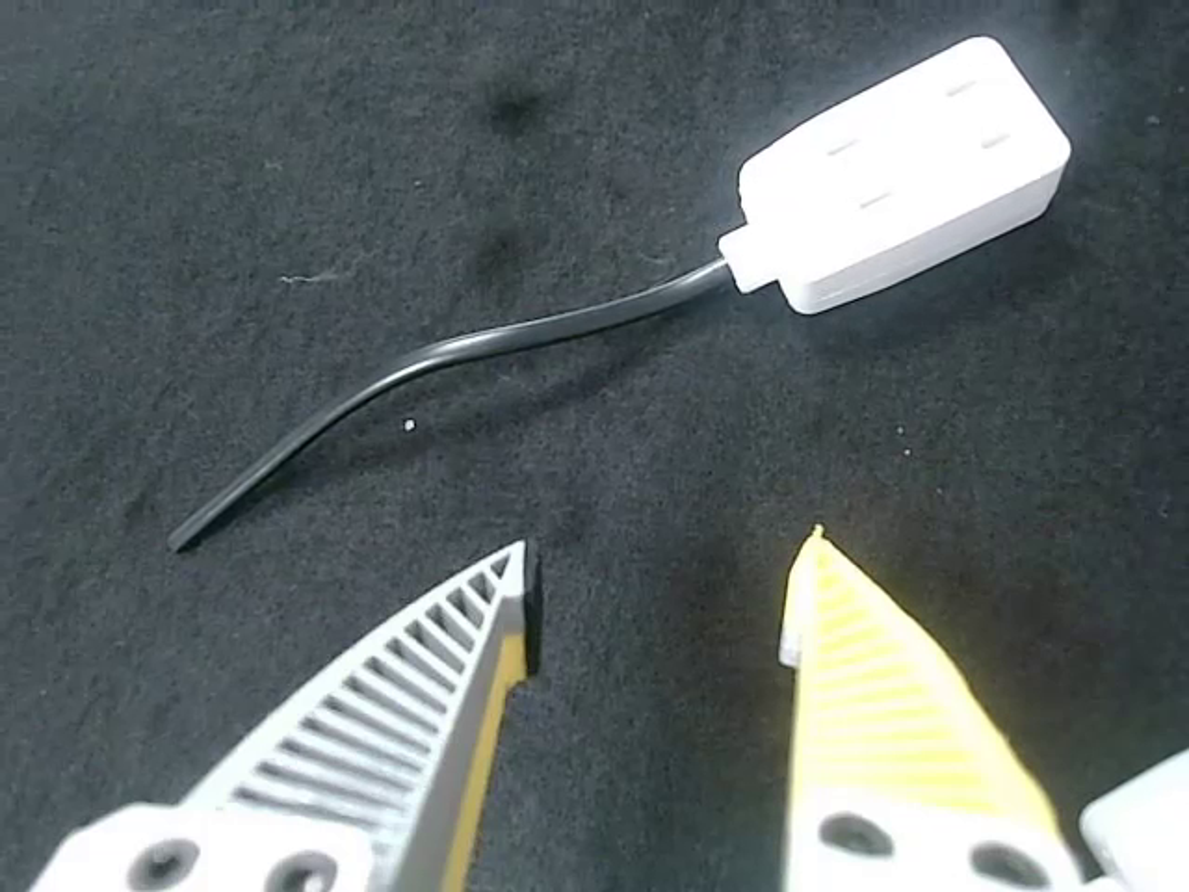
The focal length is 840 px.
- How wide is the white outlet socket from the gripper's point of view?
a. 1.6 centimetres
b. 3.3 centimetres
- b
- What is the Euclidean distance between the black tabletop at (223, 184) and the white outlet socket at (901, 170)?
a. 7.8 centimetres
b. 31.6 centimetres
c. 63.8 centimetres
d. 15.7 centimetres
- d
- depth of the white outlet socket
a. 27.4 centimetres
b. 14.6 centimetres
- b
